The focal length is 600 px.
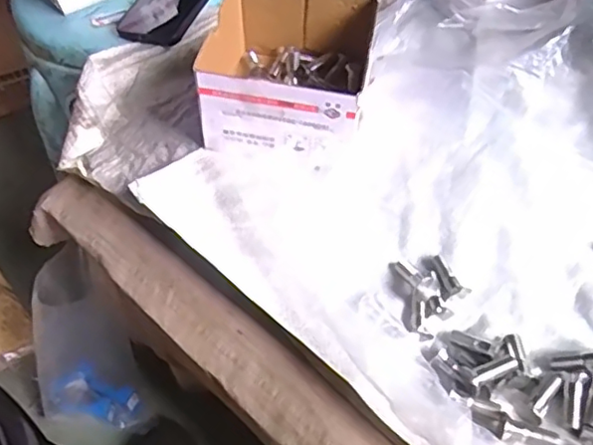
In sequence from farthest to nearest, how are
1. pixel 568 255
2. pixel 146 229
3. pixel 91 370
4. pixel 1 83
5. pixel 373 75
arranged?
pixel 1 83, pixel 91 370, pixel 373 75, pixel 146 229, pixel 568 255

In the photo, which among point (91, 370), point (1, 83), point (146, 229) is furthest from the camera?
point (1, 83)

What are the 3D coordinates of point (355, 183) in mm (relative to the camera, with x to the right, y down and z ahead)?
(48, -31, 487)

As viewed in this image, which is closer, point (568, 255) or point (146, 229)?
point (568, 255)

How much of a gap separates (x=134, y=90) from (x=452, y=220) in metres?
0.347

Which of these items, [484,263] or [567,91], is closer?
[484,263]

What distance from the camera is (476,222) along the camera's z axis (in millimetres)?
462

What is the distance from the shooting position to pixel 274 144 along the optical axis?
19.42 inches

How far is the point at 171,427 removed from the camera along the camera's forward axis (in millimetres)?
676

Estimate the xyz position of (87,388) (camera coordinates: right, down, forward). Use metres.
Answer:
(-0.249, 0.197, 0.714)

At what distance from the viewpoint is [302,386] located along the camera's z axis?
0.427 metres

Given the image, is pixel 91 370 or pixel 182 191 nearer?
pixel 182 191

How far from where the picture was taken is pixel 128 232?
508 millimetres

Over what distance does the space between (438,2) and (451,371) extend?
0.350 meters

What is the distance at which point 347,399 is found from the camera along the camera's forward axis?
423 mm

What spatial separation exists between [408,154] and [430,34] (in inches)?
6.44

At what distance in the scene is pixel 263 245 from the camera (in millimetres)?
465

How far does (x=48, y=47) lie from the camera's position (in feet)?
2.205

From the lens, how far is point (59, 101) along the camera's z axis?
717mm

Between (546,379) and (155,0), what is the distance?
590 mm

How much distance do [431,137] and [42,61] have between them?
0.464 meters

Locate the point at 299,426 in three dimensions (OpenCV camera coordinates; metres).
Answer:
(0.002, 0.140, 0.419)

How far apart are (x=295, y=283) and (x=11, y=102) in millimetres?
803
